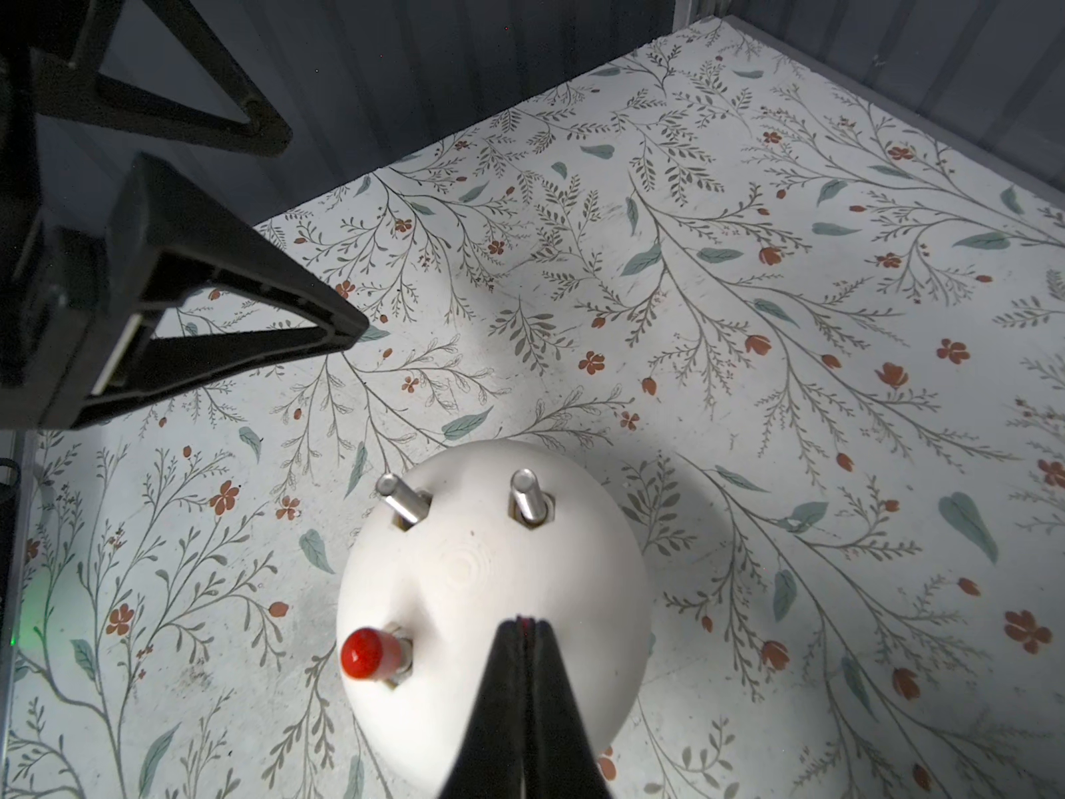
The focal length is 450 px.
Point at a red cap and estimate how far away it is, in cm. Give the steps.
Pixel: (373, 650)
Opposite edges: (341, 653), (403, 653)
Size in the image = 403 - 341 = 62 px
Physical size ≈ 1.6 cm
Depth = focal length × physical size / size in the image = 450 × 1.6 / 62 = 11.6 cm
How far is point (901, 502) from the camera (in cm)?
23.3
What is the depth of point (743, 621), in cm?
21.7
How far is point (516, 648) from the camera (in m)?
0.084
